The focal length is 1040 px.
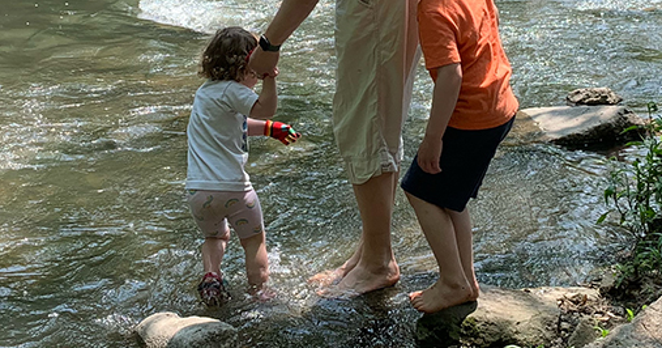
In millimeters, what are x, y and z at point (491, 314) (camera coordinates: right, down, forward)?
(550, 477, 3622)

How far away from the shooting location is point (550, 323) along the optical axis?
3.65 m

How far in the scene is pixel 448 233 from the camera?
3600 mm

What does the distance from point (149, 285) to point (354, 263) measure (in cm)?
78

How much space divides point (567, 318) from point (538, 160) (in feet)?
5.65

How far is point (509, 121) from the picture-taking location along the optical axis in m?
3.53

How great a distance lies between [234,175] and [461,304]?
96 cm

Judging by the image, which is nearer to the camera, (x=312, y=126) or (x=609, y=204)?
(x=609, y=204)

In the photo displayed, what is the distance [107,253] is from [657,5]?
6139 mm

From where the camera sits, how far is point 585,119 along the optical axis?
560 cm

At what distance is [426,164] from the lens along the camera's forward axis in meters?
3.42

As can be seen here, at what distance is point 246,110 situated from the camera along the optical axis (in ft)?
12.9

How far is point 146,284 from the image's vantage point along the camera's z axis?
159 inches

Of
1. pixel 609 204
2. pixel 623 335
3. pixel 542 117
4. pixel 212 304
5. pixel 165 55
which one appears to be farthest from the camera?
pixel 165 55

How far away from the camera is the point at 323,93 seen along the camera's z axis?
642cm

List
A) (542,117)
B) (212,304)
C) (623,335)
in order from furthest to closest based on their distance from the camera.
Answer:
1. (542,117)
2. (212,304)
3. (623,335)

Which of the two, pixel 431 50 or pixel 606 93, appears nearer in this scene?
pixel 431 50

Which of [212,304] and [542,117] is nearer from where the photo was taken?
[212,304]

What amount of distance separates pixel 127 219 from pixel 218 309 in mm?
880

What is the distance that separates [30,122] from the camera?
18.9 feet

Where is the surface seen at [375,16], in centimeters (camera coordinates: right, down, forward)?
(15, -52, 340)

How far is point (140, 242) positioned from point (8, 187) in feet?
2.92

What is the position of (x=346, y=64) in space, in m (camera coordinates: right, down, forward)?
(0.05, -0.37, 3.56)
